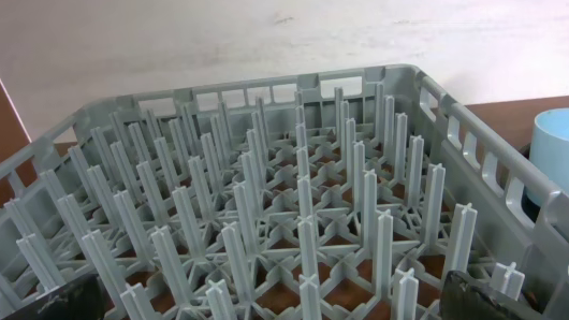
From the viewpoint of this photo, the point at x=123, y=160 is 43.3 centimeters away.
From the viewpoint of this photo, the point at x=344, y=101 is 50.2 centimeters away.
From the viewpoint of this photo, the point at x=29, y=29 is 56.9 centimeters away.
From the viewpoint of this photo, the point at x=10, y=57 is 59.2 centimeters away.
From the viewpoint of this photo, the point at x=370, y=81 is 50.8 centimeters away.
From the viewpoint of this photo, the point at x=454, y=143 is 36.2 centimeters away.
